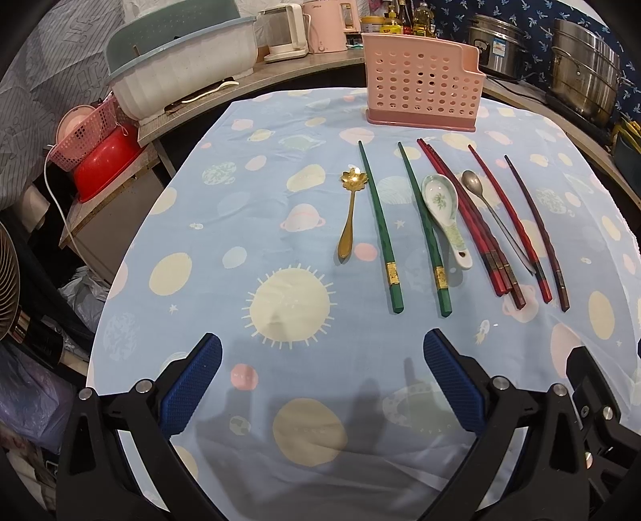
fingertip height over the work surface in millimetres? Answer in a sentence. I'd estimate 39 millimetres.
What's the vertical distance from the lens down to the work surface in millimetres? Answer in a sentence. It's 165 millimetres up.
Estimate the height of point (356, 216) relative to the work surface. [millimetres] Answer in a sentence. It's 0 millimetres up.
